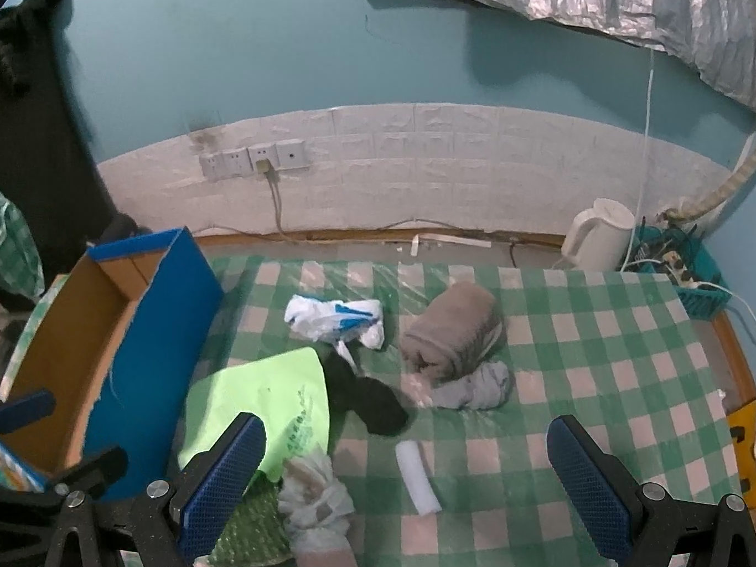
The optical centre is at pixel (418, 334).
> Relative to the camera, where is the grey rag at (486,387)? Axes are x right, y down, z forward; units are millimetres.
[73, 59, 302]
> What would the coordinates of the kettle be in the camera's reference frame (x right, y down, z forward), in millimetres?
[468, -196, 728]
